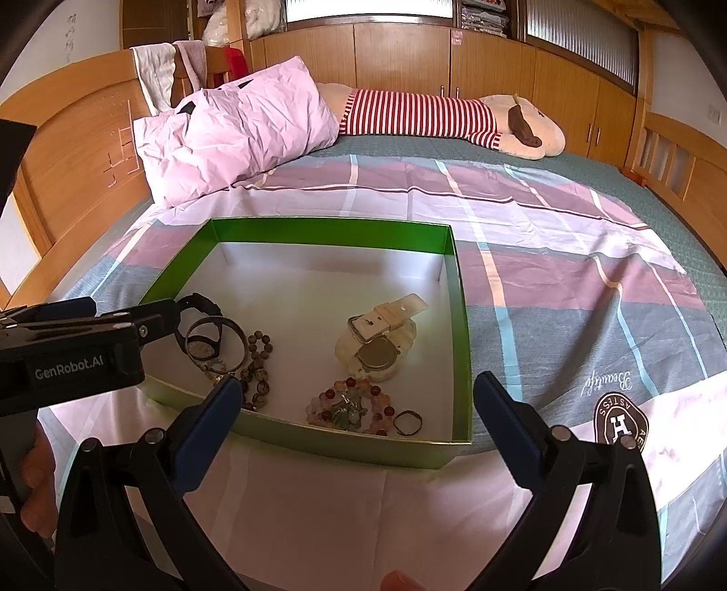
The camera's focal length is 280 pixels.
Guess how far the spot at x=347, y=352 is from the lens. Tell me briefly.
Close to 19.9 cm.
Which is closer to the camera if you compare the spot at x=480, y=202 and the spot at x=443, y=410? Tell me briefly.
the spot at x=443, y=410
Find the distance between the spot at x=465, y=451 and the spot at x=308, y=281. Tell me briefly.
It comes to 23.9 cm.
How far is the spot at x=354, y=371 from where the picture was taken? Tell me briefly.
I'd estimate 22.0 cm.
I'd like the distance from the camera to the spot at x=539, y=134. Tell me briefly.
I'd estimate 68.3 cm.
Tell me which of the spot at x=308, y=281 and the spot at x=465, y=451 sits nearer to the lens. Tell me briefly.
Closer: the spot at x=465, y=451
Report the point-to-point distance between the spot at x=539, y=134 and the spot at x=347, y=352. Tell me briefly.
Estimated: 98.2 cm.
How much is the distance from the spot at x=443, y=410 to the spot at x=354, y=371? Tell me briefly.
Best guess: 7.9 cm.
